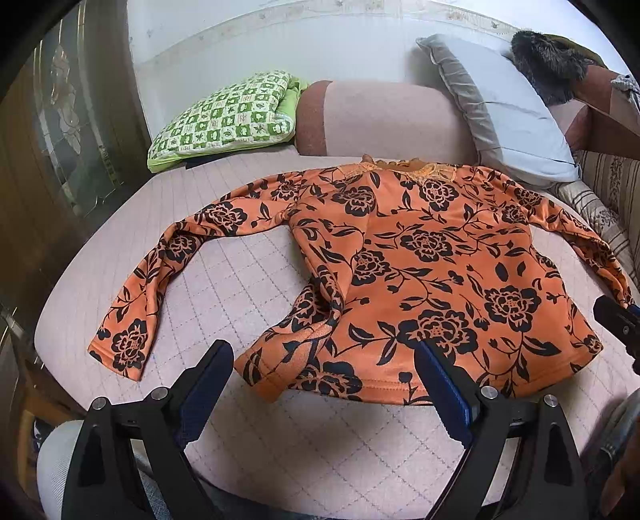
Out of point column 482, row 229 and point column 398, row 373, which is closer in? point column 398, row 373
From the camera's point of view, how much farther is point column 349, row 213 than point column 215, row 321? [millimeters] 74
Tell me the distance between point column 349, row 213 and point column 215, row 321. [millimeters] 245
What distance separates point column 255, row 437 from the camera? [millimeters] 196
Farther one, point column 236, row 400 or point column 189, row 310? point column 189, row 310
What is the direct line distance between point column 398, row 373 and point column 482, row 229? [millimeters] 326
